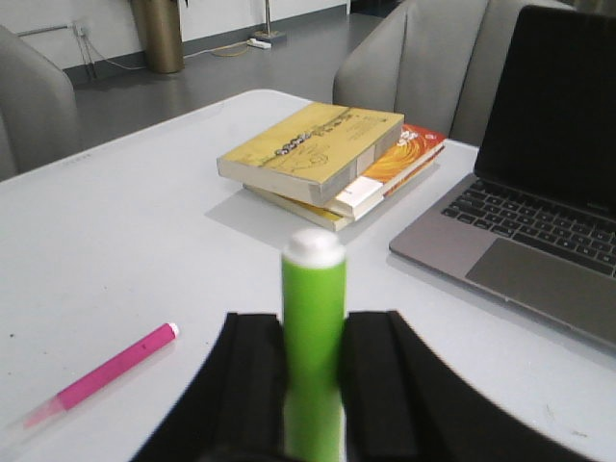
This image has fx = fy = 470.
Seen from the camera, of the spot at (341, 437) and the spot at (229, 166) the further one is the spot at (229, 166).
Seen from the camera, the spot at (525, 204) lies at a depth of 543mm.
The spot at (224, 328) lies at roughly 108mm from the camera.
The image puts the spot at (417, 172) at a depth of 600mm.
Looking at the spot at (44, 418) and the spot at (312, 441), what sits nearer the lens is the spot at (312, 441).
